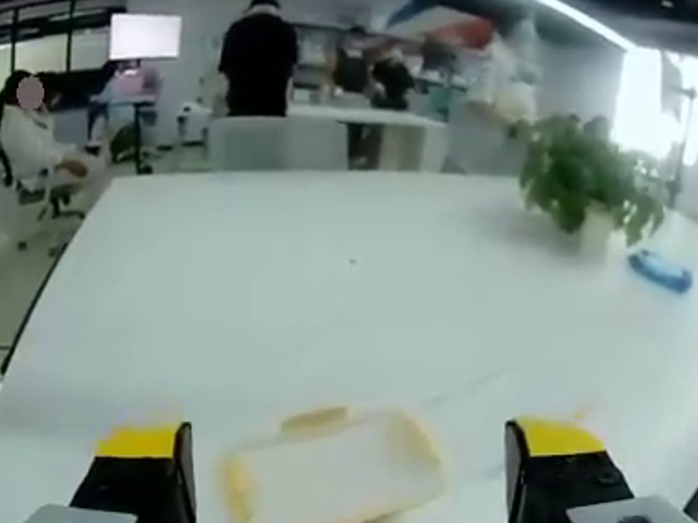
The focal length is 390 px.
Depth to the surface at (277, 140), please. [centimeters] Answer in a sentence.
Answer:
Along the camera's viewing axis, the surface at (277, 140) is 112.3 cm out.
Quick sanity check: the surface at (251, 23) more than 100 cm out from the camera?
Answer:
yes
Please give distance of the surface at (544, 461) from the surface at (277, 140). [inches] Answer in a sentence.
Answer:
The Euclidean distance from the surface at (544, 461) to the surface at (277, 140) measures 45.4 in.
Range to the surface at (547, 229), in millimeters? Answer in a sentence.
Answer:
From where the picture was taken, the surface at (547, 229) is about 933 mm away.
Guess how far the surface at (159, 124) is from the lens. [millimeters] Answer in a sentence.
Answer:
The depth of the surface at (159, 124) is 3477 mm.
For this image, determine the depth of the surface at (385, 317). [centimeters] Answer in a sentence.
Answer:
The surface at (385, 317) appears at a camera distance of 52.2 cm.
